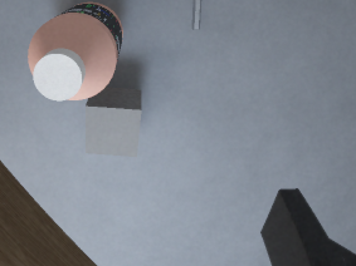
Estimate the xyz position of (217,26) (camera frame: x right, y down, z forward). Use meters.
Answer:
(0.040, -0.104, 0.298)

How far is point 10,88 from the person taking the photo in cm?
30.4

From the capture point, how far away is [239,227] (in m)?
0.437

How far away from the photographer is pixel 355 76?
0.336 m

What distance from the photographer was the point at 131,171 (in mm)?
371

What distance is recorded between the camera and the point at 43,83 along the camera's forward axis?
174 mm

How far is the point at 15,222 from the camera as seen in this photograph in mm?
766

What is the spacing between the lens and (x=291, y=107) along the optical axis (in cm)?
34.8

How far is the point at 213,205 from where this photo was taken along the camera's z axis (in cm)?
41.0

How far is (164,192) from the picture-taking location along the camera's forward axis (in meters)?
0.392
